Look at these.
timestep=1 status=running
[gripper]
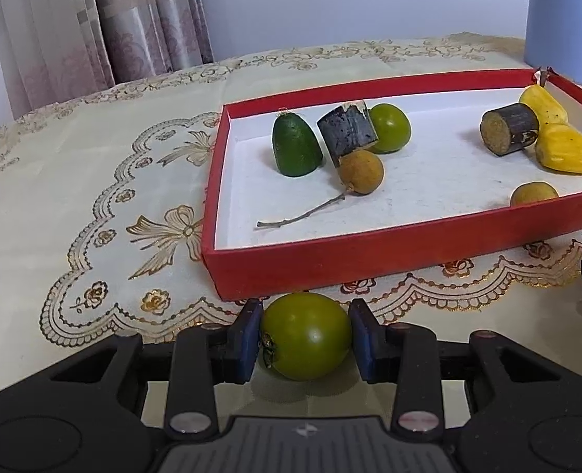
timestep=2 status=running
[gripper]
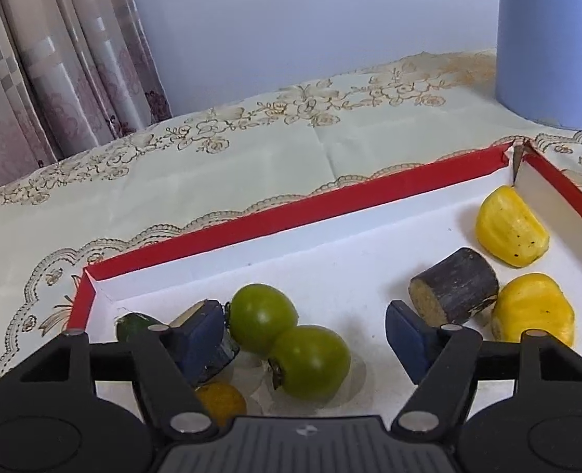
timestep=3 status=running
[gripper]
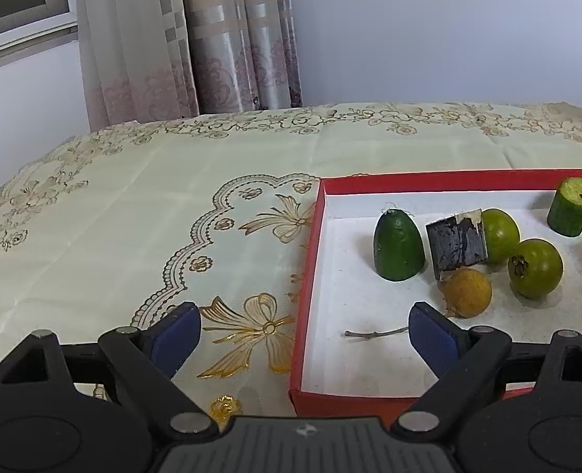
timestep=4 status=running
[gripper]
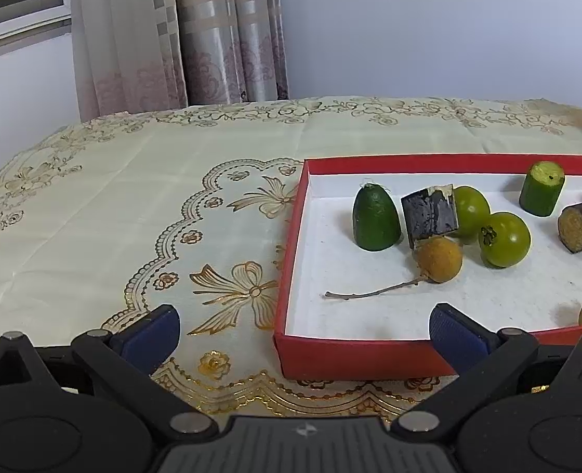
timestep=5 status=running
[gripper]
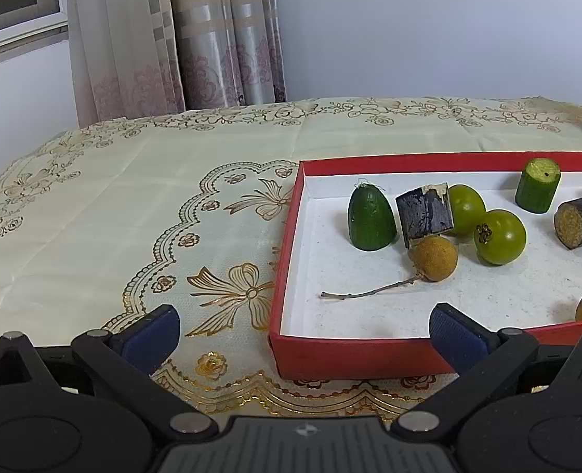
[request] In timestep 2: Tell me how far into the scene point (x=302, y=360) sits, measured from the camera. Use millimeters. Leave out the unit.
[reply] 162
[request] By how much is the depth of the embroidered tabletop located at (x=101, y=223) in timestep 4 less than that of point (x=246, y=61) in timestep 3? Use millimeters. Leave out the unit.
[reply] 595
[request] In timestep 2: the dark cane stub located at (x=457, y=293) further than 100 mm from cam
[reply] yes
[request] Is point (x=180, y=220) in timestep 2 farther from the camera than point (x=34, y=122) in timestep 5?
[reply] no
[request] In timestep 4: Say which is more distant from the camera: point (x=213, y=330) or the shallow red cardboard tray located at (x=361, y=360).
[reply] point (x=213, y=330)
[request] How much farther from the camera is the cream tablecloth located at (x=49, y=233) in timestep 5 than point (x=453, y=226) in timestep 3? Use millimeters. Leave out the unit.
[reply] 125
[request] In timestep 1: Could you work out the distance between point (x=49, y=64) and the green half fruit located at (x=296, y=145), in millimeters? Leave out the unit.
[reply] 749
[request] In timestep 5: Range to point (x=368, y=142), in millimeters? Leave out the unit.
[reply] 424
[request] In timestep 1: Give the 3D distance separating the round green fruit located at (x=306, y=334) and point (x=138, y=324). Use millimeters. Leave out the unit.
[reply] 102
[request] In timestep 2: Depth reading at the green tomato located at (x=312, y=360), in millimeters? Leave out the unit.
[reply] 162
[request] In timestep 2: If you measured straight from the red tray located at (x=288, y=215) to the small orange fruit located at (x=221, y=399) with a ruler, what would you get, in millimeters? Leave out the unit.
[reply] 124
